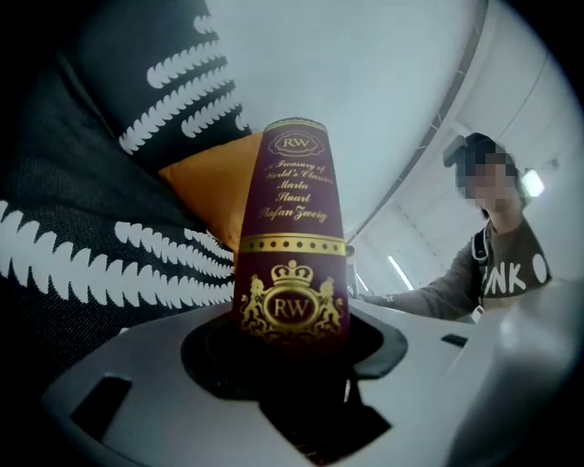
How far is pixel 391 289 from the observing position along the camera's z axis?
3.741 meters

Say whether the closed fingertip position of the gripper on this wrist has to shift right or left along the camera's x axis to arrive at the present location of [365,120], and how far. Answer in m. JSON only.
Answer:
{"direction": "right", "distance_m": 0.416}

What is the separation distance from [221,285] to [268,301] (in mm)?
262

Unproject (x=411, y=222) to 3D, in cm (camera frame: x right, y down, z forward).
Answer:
(228.6, -20.9, 217.6)

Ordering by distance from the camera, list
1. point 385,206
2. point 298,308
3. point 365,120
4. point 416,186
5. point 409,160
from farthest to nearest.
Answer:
point 385,206
point 416,186
point 409,160
point 365,120
point 298,308

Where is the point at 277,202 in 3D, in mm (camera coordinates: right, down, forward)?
(-9, -18, 81)

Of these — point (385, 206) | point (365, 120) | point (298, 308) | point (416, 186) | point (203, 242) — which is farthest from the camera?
point (385, 206)

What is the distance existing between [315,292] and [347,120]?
0.837 metres

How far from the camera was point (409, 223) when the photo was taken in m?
2.185

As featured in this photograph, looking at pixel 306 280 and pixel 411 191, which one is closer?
pixel 306 280

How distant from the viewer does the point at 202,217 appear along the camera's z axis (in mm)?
316

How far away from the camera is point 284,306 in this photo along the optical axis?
6.5 cm

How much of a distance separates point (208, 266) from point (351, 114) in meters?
0.875

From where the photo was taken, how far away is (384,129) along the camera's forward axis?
74.5cm

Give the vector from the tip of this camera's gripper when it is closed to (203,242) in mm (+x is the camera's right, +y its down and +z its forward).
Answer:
(-204, -33, 165)

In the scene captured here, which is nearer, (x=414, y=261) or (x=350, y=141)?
(x=350, y=141)

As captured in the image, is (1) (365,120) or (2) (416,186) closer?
(1) (365,120)

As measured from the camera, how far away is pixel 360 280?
18.050 feet

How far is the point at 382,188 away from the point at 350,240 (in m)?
3.036

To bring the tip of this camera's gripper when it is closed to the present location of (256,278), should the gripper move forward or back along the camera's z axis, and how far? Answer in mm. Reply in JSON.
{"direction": "back", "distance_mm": 39}

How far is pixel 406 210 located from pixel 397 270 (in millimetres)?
1569

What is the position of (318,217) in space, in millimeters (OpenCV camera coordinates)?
(15, -9, 78)

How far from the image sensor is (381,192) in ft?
6.553

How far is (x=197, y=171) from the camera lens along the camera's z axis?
10.03 inches

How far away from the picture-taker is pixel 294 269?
0.070 m

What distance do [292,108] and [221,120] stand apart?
12.00 inches

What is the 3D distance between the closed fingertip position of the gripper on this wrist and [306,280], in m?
0.050
